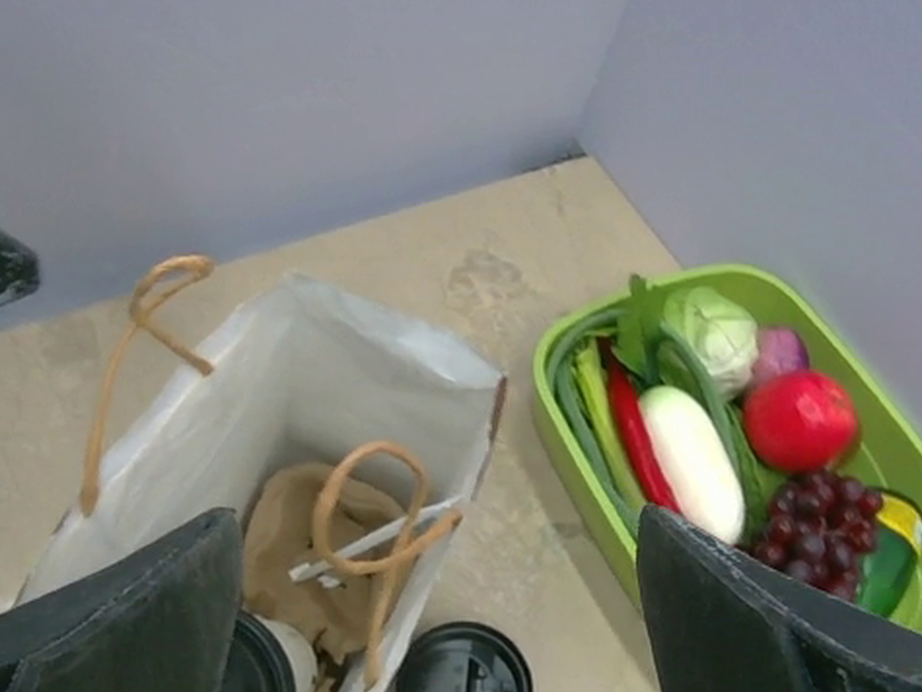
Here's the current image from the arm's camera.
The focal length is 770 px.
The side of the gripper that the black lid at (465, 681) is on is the right.
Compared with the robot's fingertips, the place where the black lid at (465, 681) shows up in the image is lower.
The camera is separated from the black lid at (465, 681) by 53.0 cm.
